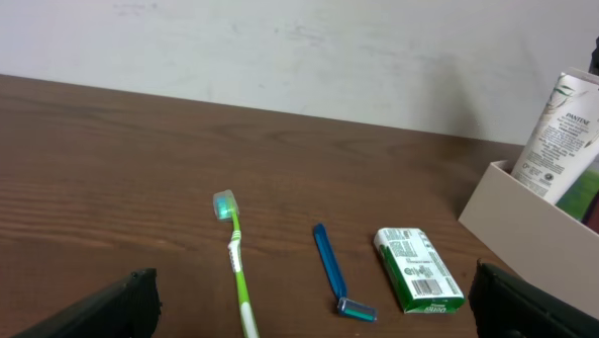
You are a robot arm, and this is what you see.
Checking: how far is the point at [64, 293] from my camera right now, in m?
0.250 m
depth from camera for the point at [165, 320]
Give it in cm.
24.7 cm
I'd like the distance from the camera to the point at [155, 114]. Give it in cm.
51.4 cm
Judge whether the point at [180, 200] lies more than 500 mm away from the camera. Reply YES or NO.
NO
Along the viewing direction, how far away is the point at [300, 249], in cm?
33.3 cm
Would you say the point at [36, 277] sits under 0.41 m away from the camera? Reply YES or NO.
YES
